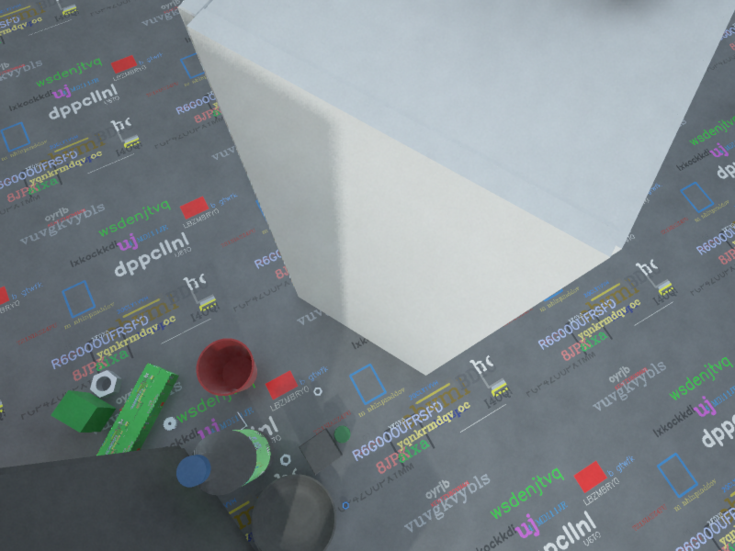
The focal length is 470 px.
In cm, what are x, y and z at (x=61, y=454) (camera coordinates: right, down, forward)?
(-49.7, 29.0, 75.5)

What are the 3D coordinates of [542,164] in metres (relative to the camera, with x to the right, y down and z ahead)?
(0.094, -0.060, 0.251)

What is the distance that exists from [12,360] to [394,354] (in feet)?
2.15

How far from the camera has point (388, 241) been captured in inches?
15.07

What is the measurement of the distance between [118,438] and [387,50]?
2.369ft

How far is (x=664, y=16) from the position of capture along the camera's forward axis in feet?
0.94

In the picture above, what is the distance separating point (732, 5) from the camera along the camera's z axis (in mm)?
291

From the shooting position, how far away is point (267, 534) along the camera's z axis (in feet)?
2.36

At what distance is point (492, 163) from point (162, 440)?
28.94 inches

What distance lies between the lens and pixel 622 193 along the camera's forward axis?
0.25 meters

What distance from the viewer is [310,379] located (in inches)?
31.65

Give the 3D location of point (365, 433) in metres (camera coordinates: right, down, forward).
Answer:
(-0.004, 0.265, 0.780)

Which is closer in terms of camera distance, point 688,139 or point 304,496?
point 304,496

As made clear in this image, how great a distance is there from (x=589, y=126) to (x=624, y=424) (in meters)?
0.71

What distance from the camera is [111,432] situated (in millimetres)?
733

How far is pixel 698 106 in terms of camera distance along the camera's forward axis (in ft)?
3.31

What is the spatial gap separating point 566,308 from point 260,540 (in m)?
0.65

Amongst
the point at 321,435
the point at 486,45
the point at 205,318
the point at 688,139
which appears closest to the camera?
the point at 486,45

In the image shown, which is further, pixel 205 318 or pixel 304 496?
pixel 205 318

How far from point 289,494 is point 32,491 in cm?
42.9

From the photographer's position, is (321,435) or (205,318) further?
(205,318)

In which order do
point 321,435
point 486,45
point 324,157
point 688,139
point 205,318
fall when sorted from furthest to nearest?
point 688,139
point 205,318
point 321,435
point 324,157
point 486,45

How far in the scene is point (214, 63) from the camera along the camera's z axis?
29.1 centimetres
